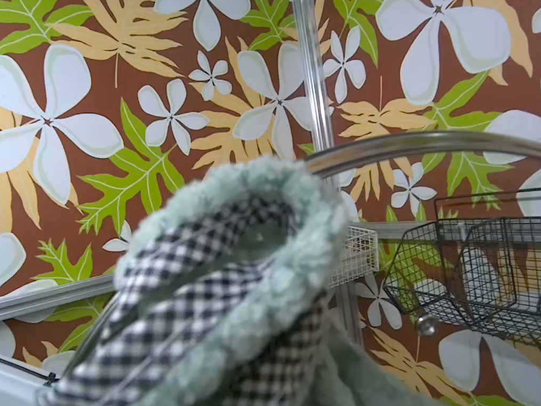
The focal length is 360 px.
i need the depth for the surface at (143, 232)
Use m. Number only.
0.072
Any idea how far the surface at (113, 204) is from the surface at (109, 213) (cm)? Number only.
1.7
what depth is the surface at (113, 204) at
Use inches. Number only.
26.1
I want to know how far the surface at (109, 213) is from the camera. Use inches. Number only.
25.9
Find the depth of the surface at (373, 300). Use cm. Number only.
88.1
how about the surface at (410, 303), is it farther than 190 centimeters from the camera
No
